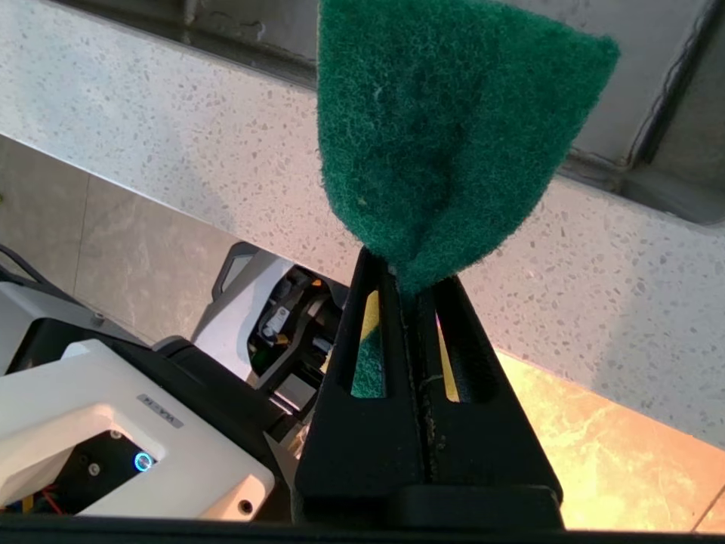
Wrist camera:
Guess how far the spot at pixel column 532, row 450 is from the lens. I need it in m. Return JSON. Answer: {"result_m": 0.074}
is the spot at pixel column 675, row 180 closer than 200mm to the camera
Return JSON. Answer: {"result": false}
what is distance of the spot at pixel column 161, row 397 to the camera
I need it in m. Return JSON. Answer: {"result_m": 0.390}
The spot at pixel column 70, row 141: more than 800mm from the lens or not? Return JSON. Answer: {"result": false}
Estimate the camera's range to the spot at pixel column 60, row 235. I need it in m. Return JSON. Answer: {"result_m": 1.591}
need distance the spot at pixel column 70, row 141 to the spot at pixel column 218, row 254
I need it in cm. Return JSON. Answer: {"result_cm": 110.8}
